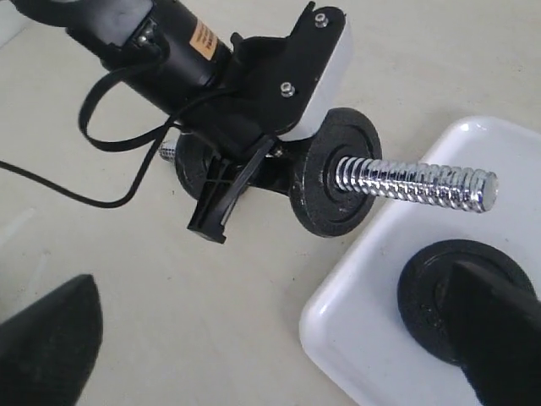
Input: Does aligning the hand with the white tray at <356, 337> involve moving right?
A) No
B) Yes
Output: B) Yes
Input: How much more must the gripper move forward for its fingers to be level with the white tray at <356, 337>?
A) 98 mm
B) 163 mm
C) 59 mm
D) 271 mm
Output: B) 163 mm
